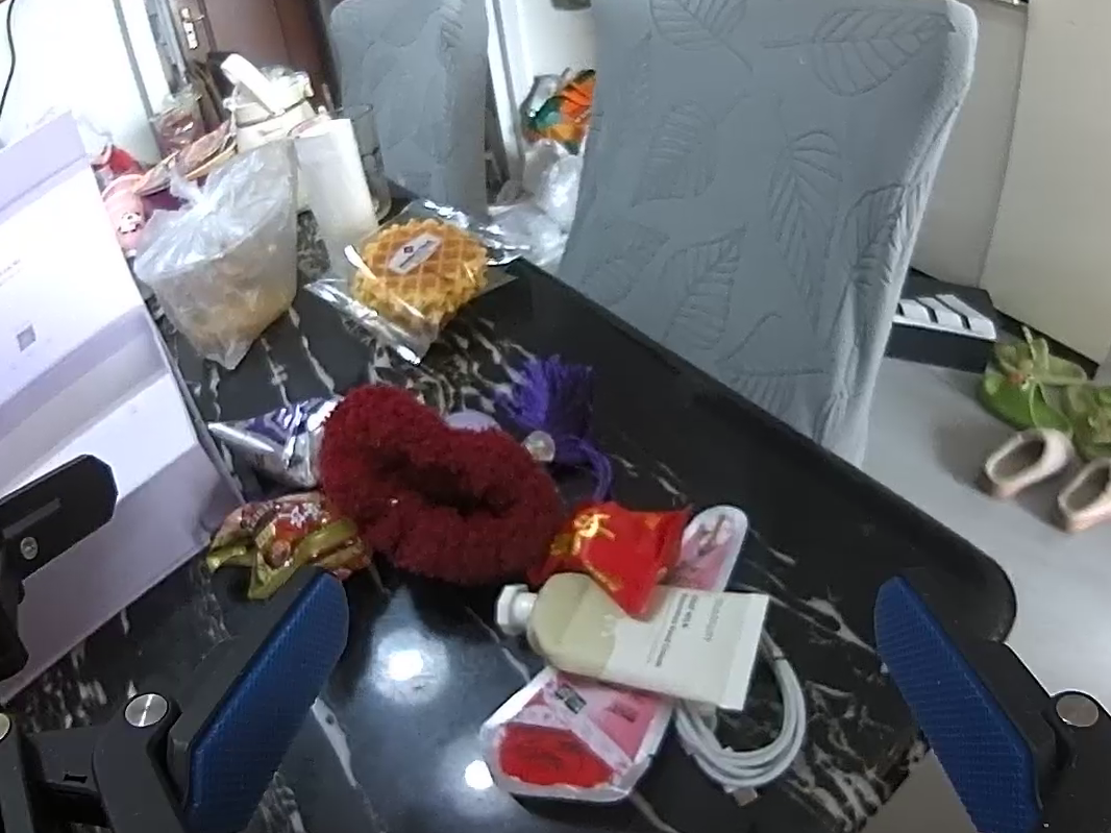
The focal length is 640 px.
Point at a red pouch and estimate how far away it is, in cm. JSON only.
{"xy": [611, 542], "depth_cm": 25.4}
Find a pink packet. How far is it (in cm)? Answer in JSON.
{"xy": [582, 739], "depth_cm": 20.8}
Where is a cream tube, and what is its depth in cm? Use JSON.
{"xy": [691, 645], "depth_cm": 22.2}
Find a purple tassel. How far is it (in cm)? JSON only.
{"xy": [552, 396], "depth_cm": 35.9}
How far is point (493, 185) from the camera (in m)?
2.304
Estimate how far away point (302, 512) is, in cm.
26.1
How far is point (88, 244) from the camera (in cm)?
41.4
